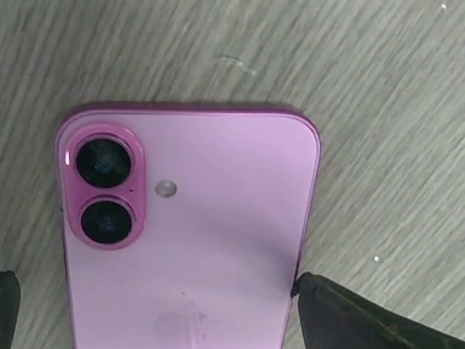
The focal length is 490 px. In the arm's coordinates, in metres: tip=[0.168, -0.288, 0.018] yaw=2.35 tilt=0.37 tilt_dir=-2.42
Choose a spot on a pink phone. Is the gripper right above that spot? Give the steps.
Pink phone: at (187, 203)
Spot straight below the gripper: (157, 279)
Gap right in the picture ≈ 0.008 m
Gap up in the picture ≈ 0.027 m
Picture right, in the arm's axes = (cos(yaw), sin(yaw)) = (cos(2.35), sin(2.35)) = (-0.703, 0.711)
Picture up, in the arm's axes = (-sin(yaw), cos(yaw)) = (-0.711, -0.703)
Move = gap right * picture right + gap up * picture up = 0.008 * (-0.703, 0.711) + 0.027 * (-0.711, -0.703) = (-0.025, -0.013) m
New position = tip + move = (0.168, -0.288) + (-0.025, -0.013) = (0.143, -0.301) m
Distance to move = sqrt((-0.025)^2 + (-0.013)^2) = 0.028 m
Lined up (within 0.02 m)? 0.028 >= 0.02, so no
